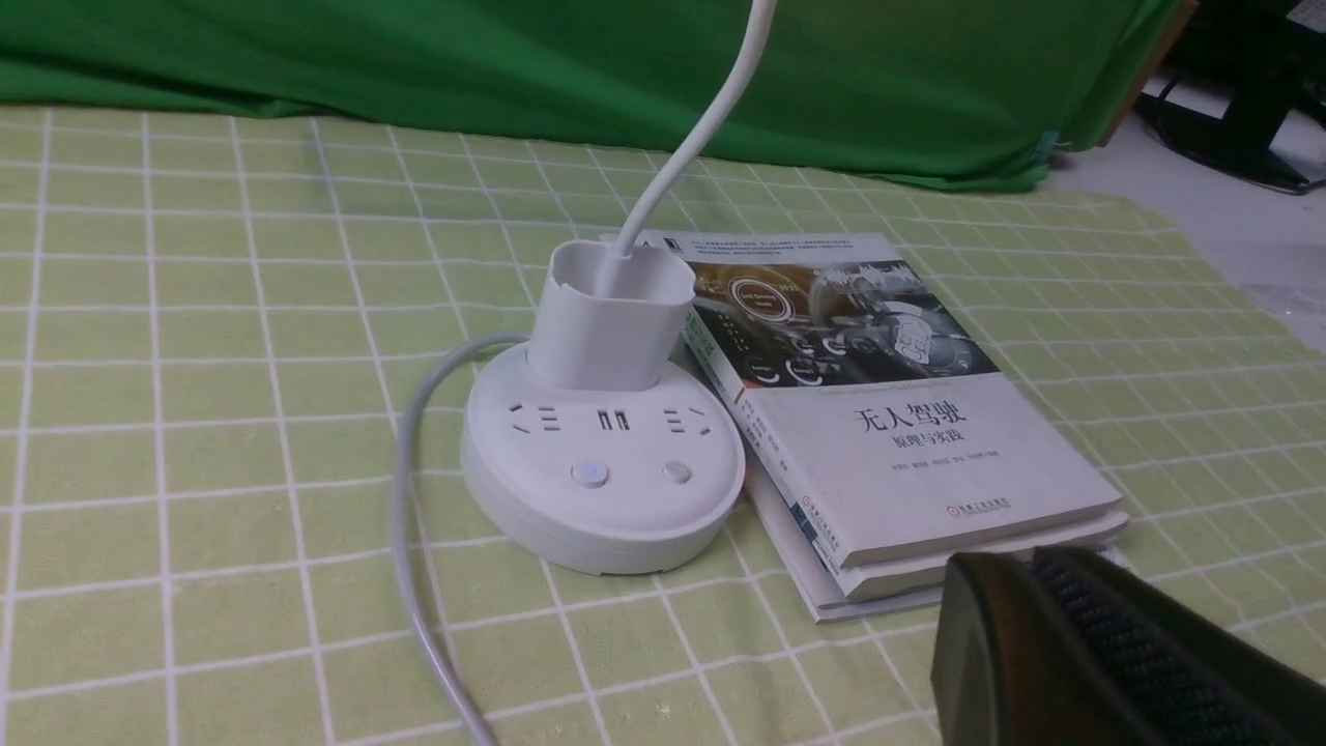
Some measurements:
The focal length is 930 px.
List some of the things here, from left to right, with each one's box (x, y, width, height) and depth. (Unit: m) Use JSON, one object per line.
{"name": "green cloth", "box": [0, 0, 1175, 191], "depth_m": 0.799}
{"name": "green cloth", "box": [0, 107, 1326, 639], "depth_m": 0.444}
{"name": "white desk lamp", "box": [391, 0, 385, 746], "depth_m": 0.416}
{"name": "book", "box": [641, 231, 481, 365], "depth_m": 0.484}
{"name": "book", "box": [746, 452, 385, 171], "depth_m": 0.427}
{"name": "black monitor stand", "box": [1135, 15, 187, 178], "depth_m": 1.164}

